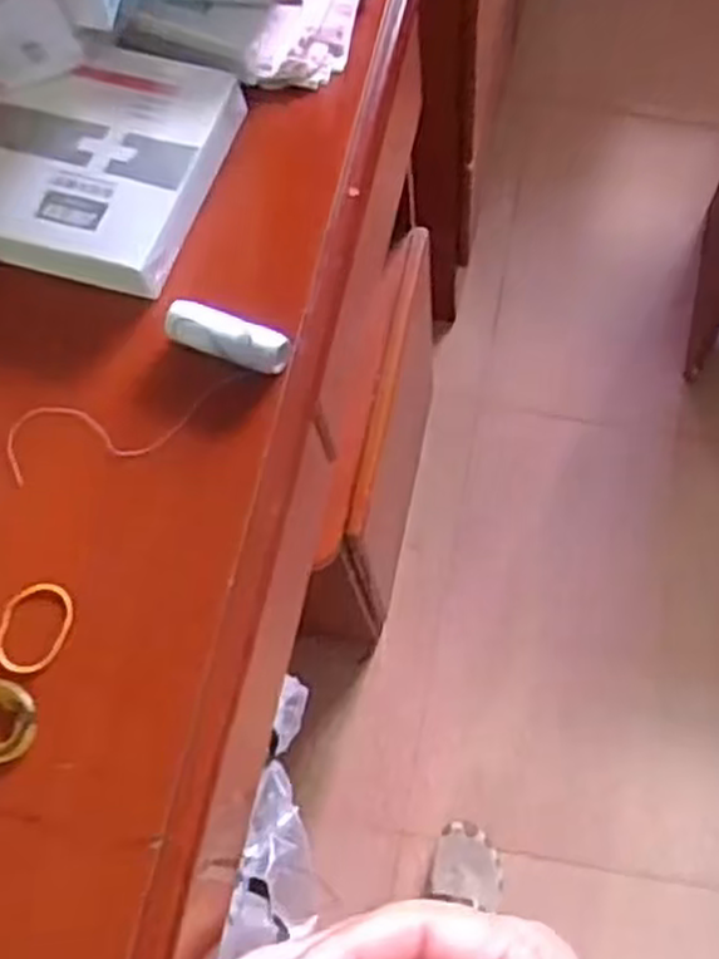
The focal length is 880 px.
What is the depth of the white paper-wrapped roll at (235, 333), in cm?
41.9
